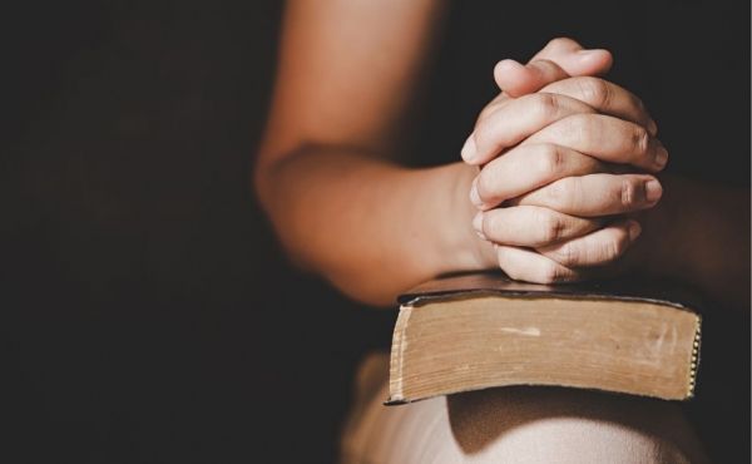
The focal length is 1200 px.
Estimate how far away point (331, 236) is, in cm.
71.2
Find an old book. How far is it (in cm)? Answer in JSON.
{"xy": [543, 339], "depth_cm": 49.3}
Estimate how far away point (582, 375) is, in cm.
49.1
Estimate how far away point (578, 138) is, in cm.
50.9
